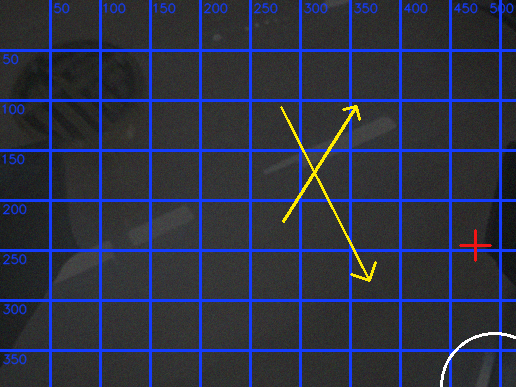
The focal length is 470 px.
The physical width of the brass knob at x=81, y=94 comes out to 3.3 centimetres.
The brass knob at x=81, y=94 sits 11.6 centimetres from the camera.
